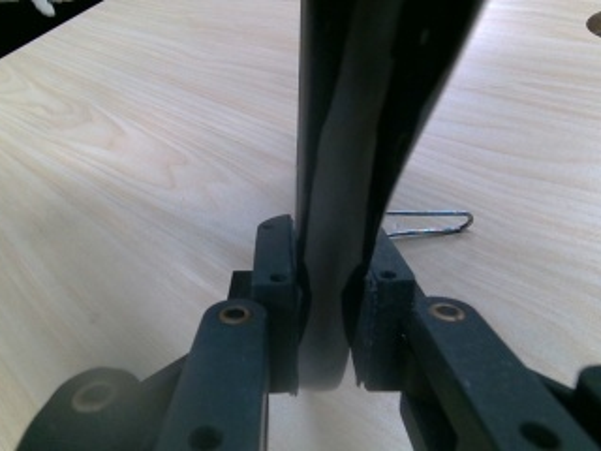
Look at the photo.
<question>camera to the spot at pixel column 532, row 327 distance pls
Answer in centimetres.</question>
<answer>17.0 centimetres</answer>
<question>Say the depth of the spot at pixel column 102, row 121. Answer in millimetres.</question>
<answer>324 millimetres</answer>
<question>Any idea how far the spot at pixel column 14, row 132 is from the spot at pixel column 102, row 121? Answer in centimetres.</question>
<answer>8.7 centimetres</answer>
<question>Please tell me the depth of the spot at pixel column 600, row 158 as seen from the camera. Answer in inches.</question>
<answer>8.7 inches</answer>
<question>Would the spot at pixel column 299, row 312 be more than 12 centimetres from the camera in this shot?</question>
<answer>no</answer>
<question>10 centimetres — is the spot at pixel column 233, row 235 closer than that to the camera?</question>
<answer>no</answer>
